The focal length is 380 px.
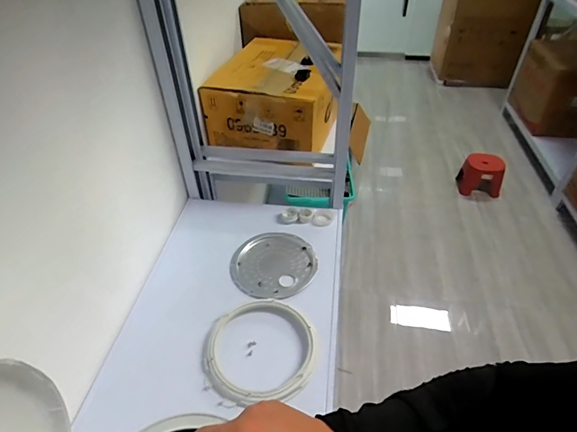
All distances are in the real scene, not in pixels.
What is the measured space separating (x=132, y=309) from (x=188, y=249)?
172 mm

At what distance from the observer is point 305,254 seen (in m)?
0.867

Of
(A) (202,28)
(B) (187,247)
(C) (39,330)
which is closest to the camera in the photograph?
(C) (39,330)

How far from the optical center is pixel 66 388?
0.686 m

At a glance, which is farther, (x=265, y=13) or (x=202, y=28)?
(x=265, y=13)

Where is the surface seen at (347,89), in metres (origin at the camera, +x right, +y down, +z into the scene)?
(0.123, -0.264, 0.798)

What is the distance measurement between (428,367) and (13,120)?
64.71 inches

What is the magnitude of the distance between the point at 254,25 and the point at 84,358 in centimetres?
131.4

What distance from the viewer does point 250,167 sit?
102.6cm

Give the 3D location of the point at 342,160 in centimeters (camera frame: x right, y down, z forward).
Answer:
(12.7, -13.2, 90.1)

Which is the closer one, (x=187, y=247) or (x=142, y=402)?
(x=142, y=402)

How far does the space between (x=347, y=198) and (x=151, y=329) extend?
4.468ft

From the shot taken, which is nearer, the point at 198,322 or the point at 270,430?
the point at 270,430

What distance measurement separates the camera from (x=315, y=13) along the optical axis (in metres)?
1.375

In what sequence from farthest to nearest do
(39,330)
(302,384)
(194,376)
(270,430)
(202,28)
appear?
(202,28) → (194,376) → (39,330) → (302,384) → (270,430)

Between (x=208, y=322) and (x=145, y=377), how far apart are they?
0.157 m

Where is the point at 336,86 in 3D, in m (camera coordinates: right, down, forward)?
(0.101, -0.274, 0.807)

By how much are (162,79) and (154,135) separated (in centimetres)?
12.1

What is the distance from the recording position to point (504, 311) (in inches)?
73.06

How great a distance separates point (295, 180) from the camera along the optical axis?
102.0 centimetres

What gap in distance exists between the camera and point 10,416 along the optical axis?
13.64 inches

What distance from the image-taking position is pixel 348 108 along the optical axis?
32.82 inches

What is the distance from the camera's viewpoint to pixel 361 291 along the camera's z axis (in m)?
1.894
